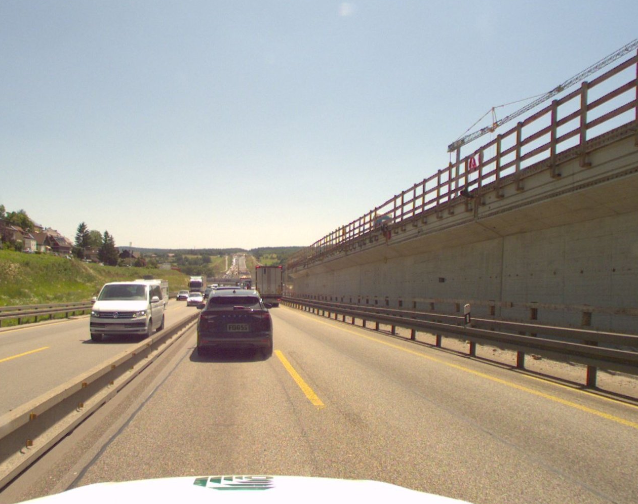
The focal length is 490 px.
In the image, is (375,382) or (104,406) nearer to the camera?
(104,406)

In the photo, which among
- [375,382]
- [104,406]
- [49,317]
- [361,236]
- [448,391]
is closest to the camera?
[104,406]

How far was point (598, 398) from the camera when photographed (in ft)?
25.2

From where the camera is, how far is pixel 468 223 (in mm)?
19176

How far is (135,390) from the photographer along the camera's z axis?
7.19 metres

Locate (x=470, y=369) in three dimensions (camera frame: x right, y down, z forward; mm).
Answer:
(2824, 2292, 10179)

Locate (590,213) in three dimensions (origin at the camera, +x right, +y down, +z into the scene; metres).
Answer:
(6.77, -0.90, 14.41)

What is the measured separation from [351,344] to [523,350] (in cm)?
505

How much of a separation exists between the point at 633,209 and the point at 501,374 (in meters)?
6.18

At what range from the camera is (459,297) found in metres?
18.7

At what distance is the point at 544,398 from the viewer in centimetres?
751

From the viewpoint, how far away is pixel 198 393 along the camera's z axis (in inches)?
280

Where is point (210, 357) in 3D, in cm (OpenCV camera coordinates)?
(-258, 243, 1113)

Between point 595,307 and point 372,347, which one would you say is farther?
point 372,347

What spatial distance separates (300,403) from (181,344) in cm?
796

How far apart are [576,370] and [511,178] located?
766 cm

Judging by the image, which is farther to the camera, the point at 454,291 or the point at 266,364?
the point at 454,291

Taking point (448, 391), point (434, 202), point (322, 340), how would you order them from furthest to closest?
point (434, 202)
point (322, 340)
point (448, 391)

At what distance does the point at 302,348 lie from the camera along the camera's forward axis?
1320 cm

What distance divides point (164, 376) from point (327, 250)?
37.0 meters

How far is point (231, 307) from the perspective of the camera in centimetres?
1068

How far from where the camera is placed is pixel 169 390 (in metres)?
7.21

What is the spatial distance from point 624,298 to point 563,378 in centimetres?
512
